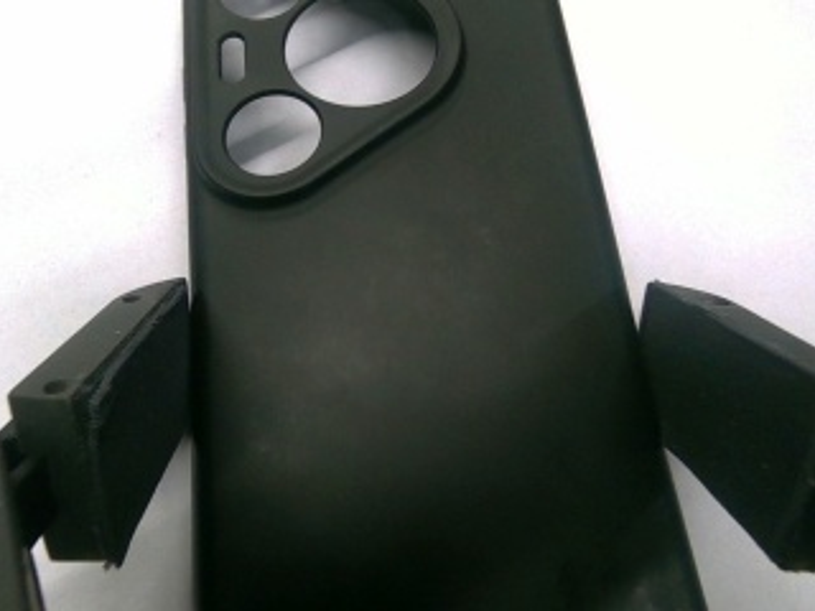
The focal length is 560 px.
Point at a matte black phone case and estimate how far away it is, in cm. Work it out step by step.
Pixel: (434, 469)
Opposite edges: (194, 309), (627, 300)
Apparent size = sqrt((627 - 194)^2 + (309 - 300)^2) = 433 px
Actual size: about 6.9 cm
Distance = focal length * actual size / apparent size = 560 * 6.9 / 433 = 8.9 cm
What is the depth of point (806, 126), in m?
0.115
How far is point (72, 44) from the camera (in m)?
0.122
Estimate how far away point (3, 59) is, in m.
0.121
